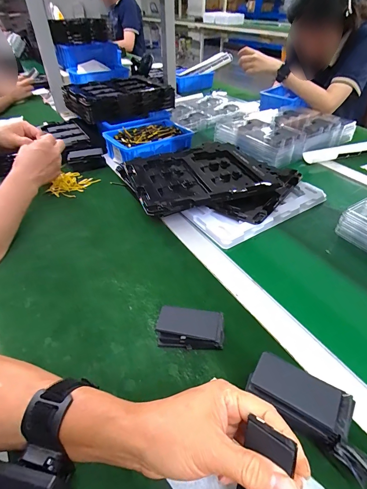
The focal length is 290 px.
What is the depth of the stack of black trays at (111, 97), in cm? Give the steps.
Endpoints: (66, 106), (174, 93)
True size ~ 32.7 cm
Size in the image = sqrt((174 - 66)**2 + (106 - 93)**2) = 109 px
Distance from the camera = focal length * true size / size in the image = 290 * 32.7 / 109 = 87.0 cm
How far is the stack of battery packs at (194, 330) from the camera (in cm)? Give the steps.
Endpoints: (155, 326), (224, 332)
True size ~ 8.5 cm
Size in the image = sqrt((224 - 155)**2 + (332 - 326)**2) = 69 px
Distance from the camera = focal length * true size / size in the image = 290 * 8.5 / 69 = 35.7 cm
